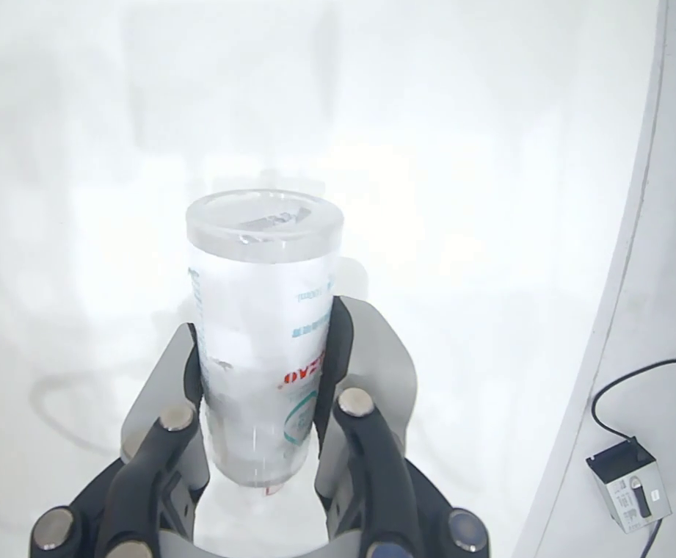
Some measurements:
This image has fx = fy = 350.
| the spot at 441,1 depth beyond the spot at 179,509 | 42 mm. |
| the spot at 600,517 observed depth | 1001 mm. |
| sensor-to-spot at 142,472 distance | 64 mm. |
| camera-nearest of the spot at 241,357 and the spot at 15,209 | The spot at 241,357. |
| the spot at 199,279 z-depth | 84 mm. |
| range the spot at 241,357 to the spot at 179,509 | 36 mm. |
